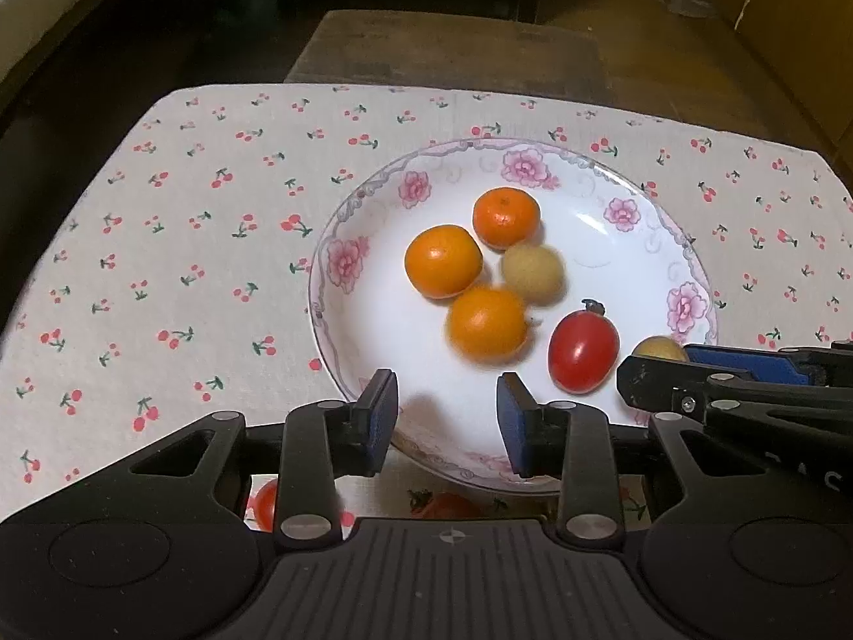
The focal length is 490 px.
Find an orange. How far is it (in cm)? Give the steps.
Position in the image: (444, 257)
Endpoints: (411, 282), (474, 240)
Size in pixels = sqrt((474 - 411)^2 + (282 - 240)^2) = 76 px
True size: about 3.5 cm
Depth = focal length * true size / size in pixels = 490 * 3.5 / 76 = 22.6 cm
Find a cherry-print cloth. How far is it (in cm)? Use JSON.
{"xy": [163, 306], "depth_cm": 22.3}
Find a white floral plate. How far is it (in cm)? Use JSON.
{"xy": [627, 257], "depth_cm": 25.1}
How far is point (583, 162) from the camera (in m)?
0.261
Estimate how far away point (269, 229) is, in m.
0.260
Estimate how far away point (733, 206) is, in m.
0.300
